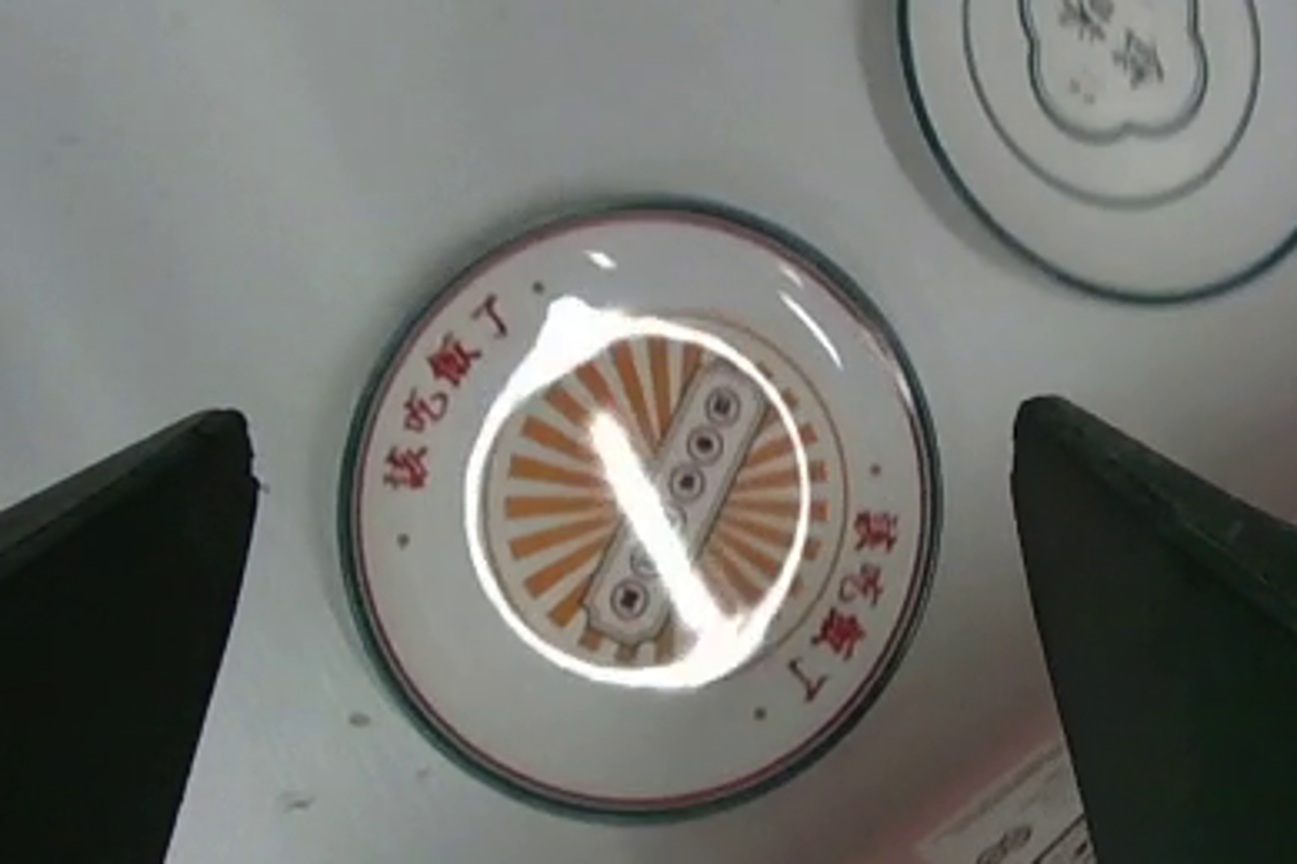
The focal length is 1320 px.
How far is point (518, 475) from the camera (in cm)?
38.3
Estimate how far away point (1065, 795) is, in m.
0.354
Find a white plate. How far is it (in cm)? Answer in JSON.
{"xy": [638, 505], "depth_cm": 39.1}
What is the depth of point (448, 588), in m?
0.374
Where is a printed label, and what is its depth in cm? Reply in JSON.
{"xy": [1015, 845], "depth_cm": 34.5}
